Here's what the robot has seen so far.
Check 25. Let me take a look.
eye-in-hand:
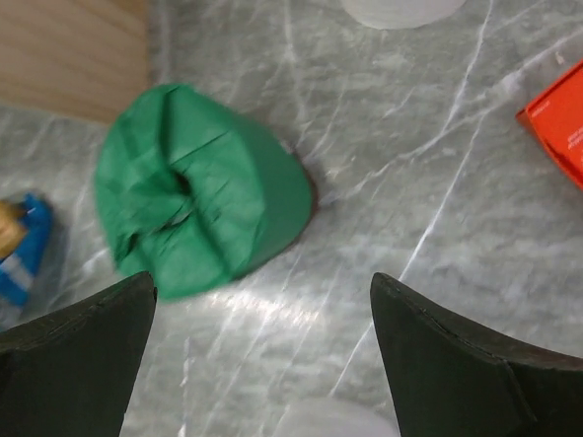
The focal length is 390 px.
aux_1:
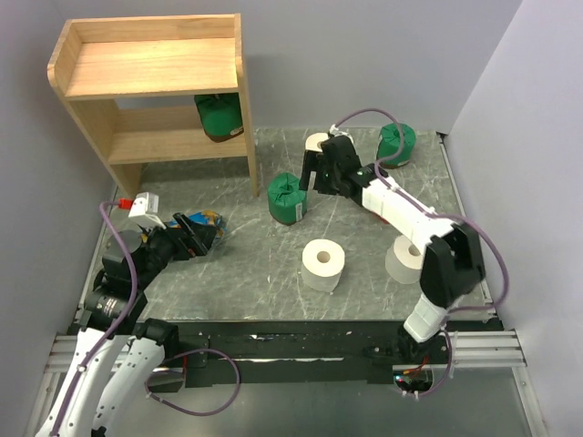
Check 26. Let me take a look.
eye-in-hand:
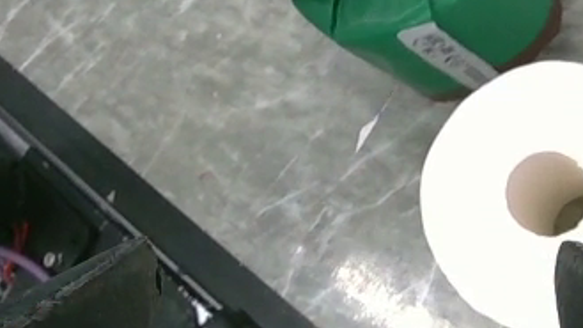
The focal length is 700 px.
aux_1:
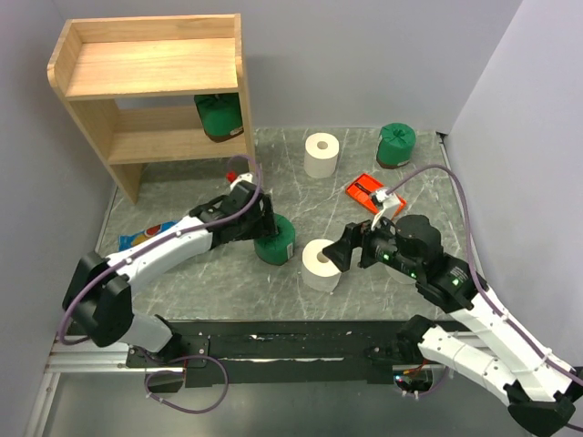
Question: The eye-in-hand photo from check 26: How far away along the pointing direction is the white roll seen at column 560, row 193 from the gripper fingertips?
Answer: Approximately 9.4 centimeters.

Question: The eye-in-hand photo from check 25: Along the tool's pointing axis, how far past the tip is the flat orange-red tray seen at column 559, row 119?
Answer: About 12.7 centimeters along the axis.

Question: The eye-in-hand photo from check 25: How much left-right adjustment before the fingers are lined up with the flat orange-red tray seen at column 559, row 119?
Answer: Maybe 17.9 centimeters to the right.

